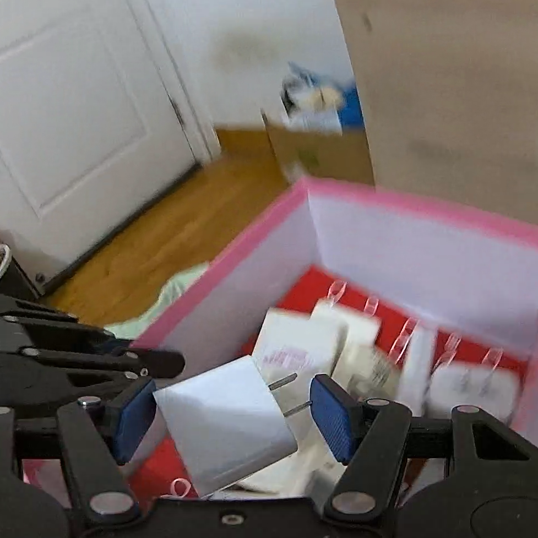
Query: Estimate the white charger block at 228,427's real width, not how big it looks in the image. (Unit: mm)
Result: About 36 millimetres
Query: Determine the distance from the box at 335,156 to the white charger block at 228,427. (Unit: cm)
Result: About 82.9 centimetres
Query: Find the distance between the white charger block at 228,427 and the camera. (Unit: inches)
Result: About 5.1 inches
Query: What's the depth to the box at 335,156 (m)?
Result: About 0.847 metres
